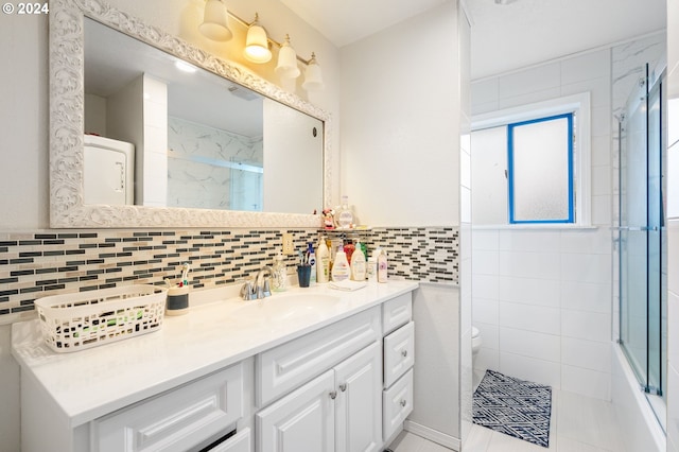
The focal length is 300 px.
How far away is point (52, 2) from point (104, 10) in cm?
14

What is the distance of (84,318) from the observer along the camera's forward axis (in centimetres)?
78

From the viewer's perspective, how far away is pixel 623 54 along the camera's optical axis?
2.00 m

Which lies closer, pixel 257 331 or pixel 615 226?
pixel 257 331

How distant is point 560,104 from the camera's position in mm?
2197

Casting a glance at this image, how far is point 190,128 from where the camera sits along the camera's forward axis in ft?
4.16

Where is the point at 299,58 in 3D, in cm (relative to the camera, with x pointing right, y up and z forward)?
(-23, 95, 173)

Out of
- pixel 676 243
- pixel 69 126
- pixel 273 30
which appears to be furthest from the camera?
pixel 273 30

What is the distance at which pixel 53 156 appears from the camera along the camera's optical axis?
90 cm

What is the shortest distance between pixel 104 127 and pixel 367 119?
1.39m

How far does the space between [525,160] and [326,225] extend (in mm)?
1784

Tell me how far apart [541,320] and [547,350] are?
21 cm

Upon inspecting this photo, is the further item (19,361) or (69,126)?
(69,126)

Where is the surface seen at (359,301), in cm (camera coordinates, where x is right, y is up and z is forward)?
(8, -33, 131)

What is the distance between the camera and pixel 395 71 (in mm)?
1847

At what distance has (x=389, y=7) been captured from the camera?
1.71 m

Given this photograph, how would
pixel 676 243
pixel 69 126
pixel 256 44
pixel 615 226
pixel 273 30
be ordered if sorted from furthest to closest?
pixel 615 226 > pixel 273 30 > pixel 256 44 > pixel 69 126 > pixel 676 243

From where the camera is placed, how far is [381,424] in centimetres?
141

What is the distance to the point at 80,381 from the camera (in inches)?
24.7

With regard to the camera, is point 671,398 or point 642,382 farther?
point 642,382

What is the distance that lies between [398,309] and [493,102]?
6.38 feet

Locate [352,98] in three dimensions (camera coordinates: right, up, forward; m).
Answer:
(0.09, 0.85, 2.02)

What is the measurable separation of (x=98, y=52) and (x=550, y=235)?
272cm
